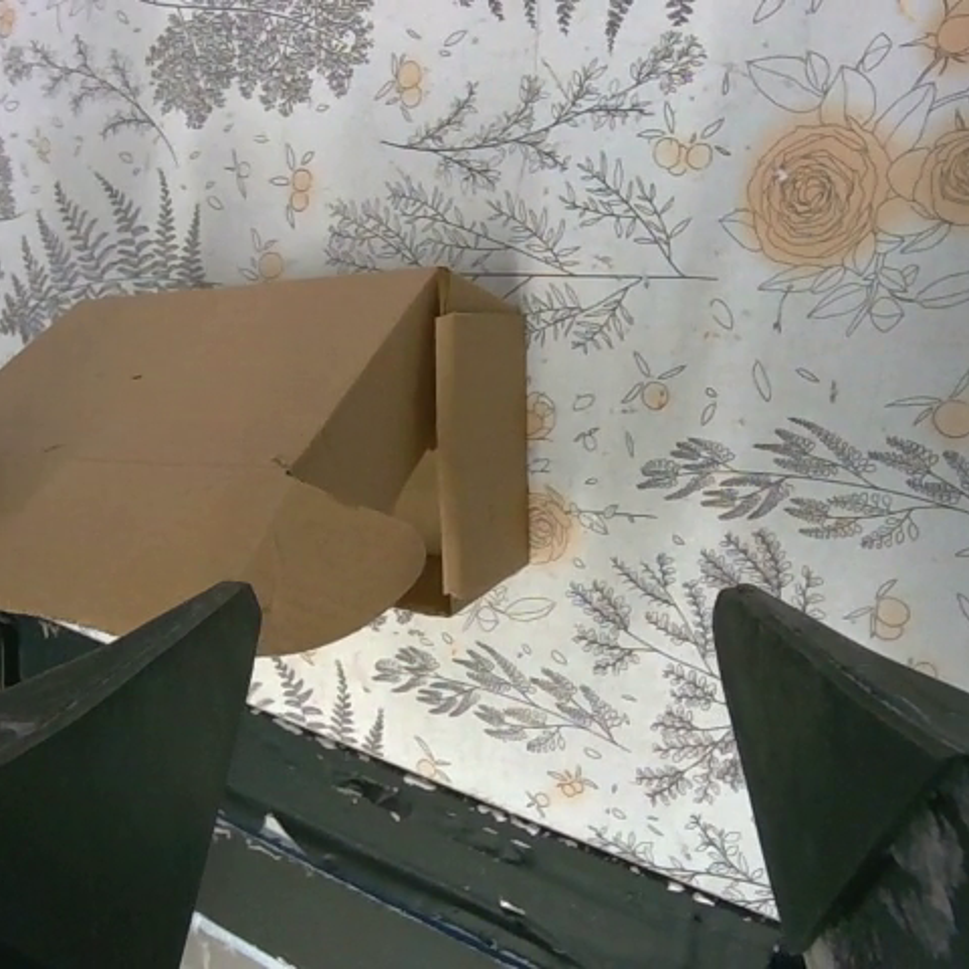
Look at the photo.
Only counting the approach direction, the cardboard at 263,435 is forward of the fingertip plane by 7.8 cm.
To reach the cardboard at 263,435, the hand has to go left.
